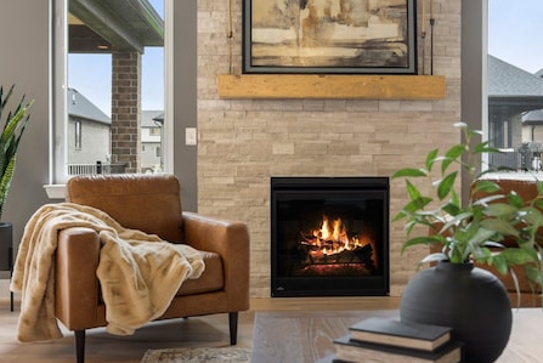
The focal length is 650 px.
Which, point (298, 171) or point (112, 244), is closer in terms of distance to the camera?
point (112, 244)

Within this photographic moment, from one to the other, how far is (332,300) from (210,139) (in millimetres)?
1317

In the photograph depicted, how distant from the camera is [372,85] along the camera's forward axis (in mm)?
4199

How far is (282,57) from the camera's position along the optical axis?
4282 mm

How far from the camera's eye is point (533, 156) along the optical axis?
14.7 ft

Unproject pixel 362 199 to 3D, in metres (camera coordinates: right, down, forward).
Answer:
(0.61, 0.12, 4.32)

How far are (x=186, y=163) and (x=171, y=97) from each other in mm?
455

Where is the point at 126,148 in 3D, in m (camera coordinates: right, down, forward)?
(-0.99, -0.23, 4.54)

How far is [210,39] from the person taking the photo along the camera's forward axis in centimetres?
432

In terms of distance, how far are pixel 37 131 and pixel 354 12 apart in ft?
7.34

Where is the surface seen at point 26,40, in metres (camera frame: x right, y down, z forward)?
(-1.61, -0.93, 4.36)

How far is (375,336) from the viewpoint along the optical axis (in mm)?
1423

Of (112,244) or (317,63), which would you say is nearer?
(112,244)

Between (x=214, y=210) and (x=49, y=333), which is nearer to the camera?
(x=49, y=333)

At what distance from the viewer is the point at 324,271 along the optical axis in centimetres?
431

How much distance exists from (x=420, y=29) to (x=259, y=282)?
1990 mm

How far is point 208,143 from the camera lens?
4341mm

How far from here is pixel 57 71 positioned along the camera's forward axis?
176 inches

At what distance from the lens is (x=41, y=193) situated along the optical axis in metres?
4.39

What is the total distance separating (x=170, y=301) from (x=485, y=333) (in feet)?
5.83

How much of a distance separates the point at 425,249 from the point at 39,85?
275 centimetres
